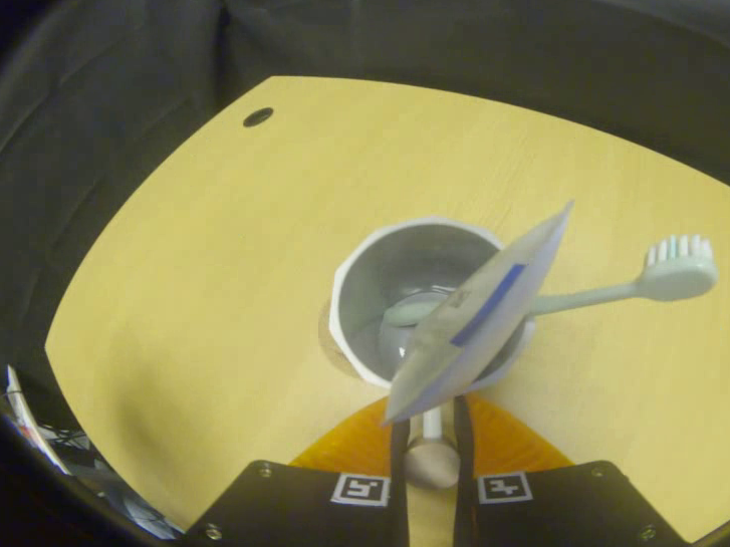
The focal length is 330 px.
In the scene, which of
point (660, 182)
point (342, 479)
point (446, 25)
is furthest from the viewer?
point (446, 25)

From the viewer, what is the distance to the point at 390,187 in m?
0.291

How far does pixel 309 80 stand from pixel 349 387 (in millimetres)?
533

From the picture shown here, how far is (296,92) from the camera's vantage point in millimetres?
454

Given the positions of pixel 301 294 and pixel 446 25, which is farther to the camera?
pixel 446 25

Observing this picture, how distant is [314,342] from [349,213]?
0.420 feet

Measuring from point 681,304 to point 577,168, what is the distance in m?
0.186

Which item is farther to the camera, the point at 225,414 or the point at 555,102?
the point at 555,102

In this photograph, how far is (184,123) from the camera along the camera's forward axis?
2.435ft

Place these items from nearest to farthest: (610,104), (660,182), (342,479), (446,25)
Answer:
1. (342,479)
2. (660,182)
3. (610,104)
4. (446,25)

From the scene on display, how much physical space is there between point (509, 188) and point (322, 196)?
17.3 centimetres

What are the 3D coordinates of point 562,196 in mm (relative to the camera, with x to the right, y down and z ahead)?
(178, -82, 256)

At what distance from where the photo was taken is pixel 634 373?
16.9cm

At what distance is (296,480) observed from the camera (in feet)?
0.239

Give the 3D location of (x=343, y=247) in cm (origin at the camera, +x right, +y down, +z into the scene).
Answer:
(-1.7, -2.4, 26.5)

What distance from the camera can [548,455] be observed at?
0.253 feet

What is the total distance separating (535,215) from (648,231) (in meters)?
0.119

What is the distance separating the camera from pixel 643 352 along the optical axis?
17.4 centimetres

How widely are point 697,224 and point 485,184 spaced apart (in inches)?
9.56

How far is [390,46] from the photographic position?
457mm

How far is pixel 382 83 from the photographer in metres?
0.411

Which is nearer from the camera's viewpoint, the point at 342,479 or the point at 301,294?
the point at 342,479

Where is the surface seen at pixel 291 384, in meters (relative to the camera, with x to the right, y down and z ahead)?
(-0.054, 0.087, 0.217)
